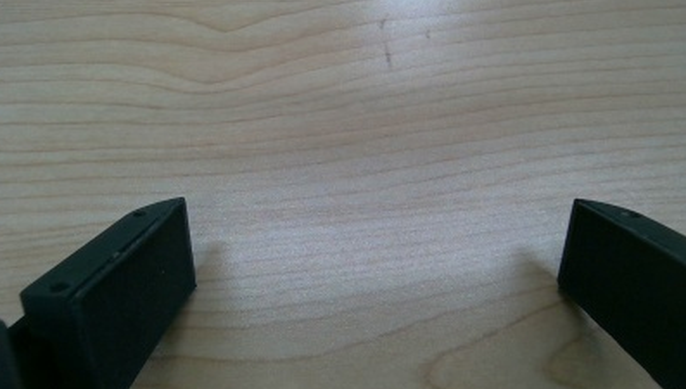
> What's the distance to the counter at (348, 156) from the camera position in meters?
0.111 meters
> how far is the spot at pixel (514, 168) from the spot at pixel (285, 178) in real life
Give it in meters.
0.067 meters
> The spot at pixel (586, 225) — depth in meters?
0.077 meters
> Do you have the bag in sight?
No
